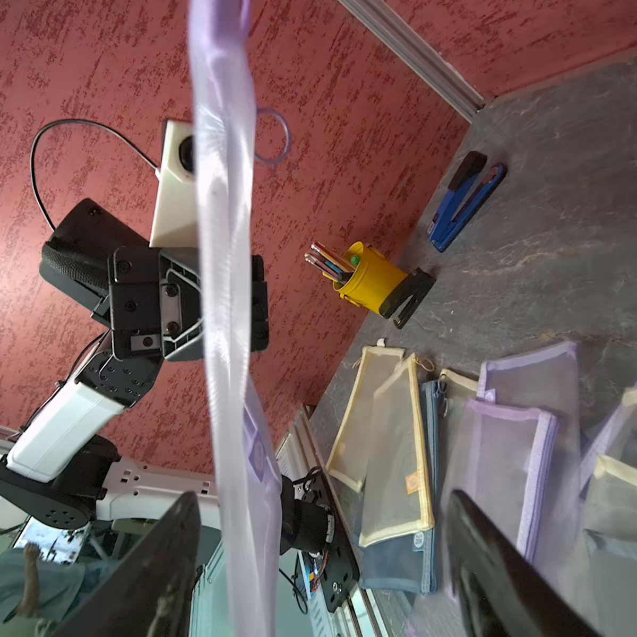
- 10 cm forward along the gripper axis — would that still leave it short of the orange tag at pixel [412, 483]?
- Yep.
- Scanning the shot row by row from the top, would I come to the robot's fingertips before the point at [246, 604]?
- Yep.
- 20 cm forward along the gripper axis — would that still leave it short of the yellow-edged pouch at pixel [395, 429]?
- Yep.
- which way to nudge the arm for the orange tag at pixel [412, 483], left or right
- Right, I think.
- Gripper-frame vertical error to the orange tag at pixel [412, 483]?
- The TCP, moving up or down in the gripper's own frame to center on the orange tag at pixel [412, 483], needs to go 26.8 cm down.
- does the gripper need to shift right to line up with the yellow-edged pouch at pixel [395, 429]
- Yep.
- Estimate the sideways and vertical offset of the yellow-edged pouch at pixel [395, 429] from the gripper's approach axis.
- Move the gripper 10.7 cm to the right and 27.2 cm down.
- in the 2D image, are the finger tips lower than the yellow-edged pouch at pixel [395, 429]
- Yep.
